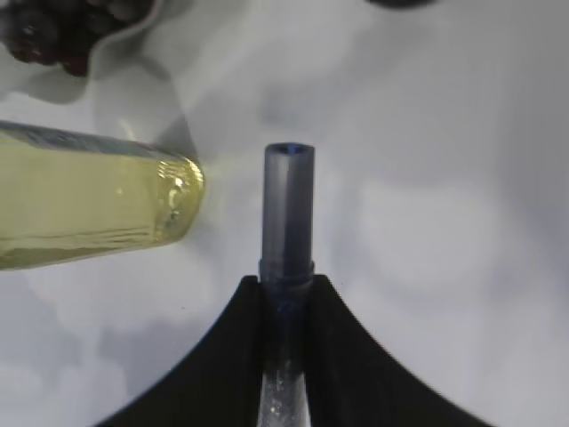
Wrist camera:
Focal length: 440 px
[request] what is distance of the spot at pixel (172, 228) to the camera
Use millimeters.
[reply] about 275 millimeters
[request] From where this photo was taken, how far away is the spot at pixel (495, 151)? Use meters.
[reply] about 0.220 meters
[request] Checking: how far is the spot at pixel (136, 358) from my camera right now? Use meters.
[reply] about 0.321 meters
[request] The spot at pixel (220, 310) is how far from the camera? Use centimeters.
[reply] about 29.1 centimeters
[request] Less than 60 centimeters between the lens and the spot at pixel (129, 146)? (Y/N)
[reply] Y
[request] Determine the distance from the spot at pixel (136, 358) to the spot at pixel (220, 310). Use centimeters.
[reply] about 8.4 centimeters
